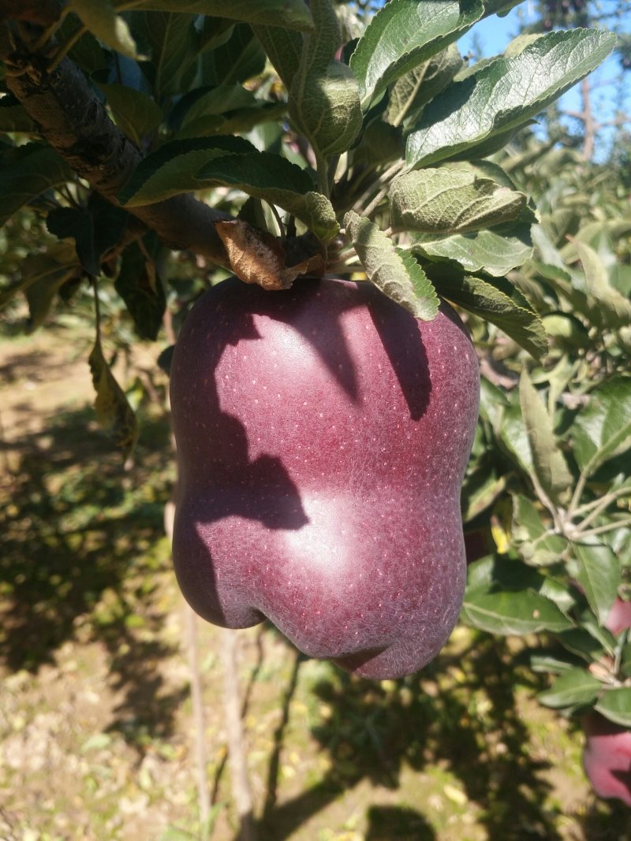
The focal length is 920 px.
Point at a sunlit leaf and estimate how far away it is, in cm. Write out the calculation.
Location: (505, 93)
Edges: (405, 154), (610, 33)
Apparent size = sqrt((610 - 405)^2 + (154 - 33)^2) = 238 px
True size: about 5.4 cm
Depth = focal length * true size / apparent size = 920 * 5.4 / 238 = 20.9 cm
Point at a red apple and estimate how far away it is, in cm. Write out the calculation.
Location: (326, 470)
Edges: (292, 288), (366, 675)
Apparent size = sqrt((366 - 292)^2 + (675 - 288)^2) = 394 px
True size: about 10.0 cm
Depth = focal length * true size / apparent size = 920 * 10.0 / 394 = 23.4 cm
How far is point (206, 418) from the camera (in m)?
0.236
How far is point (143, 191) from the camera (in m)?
0.194
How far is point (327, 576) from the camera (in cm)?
22.8
